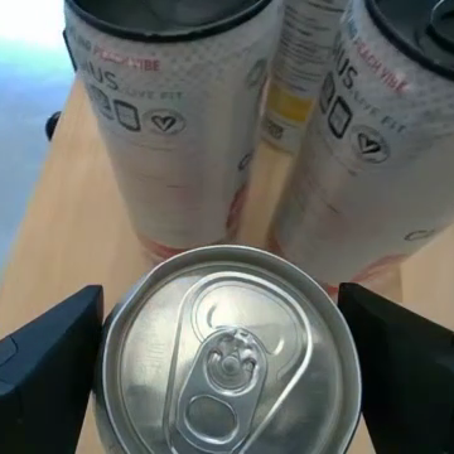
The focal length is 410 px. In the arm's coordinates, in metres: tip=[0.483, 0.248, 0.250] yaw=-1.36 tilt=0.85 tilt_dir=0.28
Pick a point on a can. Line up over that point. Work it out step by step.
Can: at (442, 109)
Going straight down, the gripper lands at: (207, 302)
Offset right in the picture ≈ 0.050 m
Offset up in the picture ≈ 0.026 m
Picture right, in the arm's axes = (cos(yaw), sin(yaw)) = (cos(-1.36), sin(-1.36)) = (0.209, -0.978)
Picture up, in the arm's axes = (-sin(yaw), cos(yaw)) = (0.978, 0.209)
Move = offset right × picture right + offset up × picture up = 0.050 × (0.209, -0.978) + 0.026 × (0.978, 0.209) = (0.036, -0.043) m
Goal = tip + move = (0.483, 0.248) + (0.036, -0.043) = (0.519, 0.205) m
Length of the move = √(0.036² + (-0.043)²) = 0.056 m
Lined up to begin with (within 0.02 m)? 0.056 ≥ 0.02, so no
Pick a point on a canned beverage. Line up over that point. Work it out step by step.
Canned beverage: at (230, 370)
Going straight down, the gripper lands at: (207, 302)
Offset right in the picture ≈ 0.004 m
Offset up in the picture ≈ -0.020 m
Picture right, in the arm's axes = (cos(yaw), sin(yaw)) = (cos(-1.36), sin(-1.36)) = (0.209, -0.978)
Picture up, in the arm's axes = (-sin(yaw), cos(yaw)) = (0.978, 0.209)
Move = offset right × picture right + offset up × picture up = 0.004 × (0.209, -0.978) + (-0.020) × (0.978, 0.209) = (-0.019, -0.008) m
Goal = tip + move = (0.483, 0.248) + (-0.019, -0.008) = (0.464, 0.240) m
Length of the move = √((-0.019)² + (-0.008)²) = 0.021 m
Lined up to begin with (within 0.02 m)? 0.021 ≥ 0.02, so no
